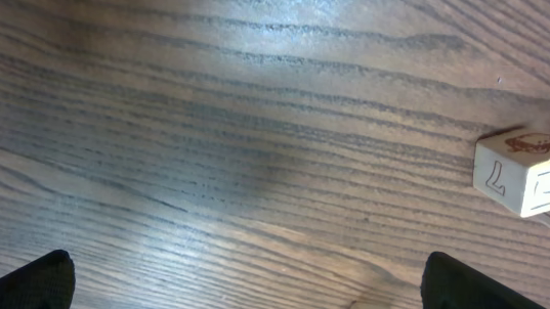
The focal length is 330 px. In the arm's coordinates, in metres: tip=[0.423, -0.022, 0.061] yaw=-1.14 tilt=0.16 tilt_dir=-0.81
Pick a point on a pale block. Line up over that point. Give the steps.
Pale block: pixel (522, 156)
Going straight down, the gripper lands at: (219, 168)
Error right in the image ≈ 0.139 m
Error up in the image ≈ 0.008 m
Image right, in the arm's axes = (cos(yaw), sin(yaw)) = (cos(-1.14), sin(-1.14)) = (0.418, -0.909)
Image up, in the arm's axes = (-sin(yaw), cos(yaw)) = (0.909, 0.418)
Move = error right × image right + error up × image up = 0.139 × (0.418, -0.909) + 0.008 × (0.909, 0.418) = (0.065, -0.123) m
Goal = tip + move = (0.423, -0.022) + (0.065, -0.123) = (0.488, -0.145) m
Distance to move = √(0.065² + (-0.123)²) = 0.139 m
Lined up already (within 0.02 m)? 0.139 ≥ 0.02, so no
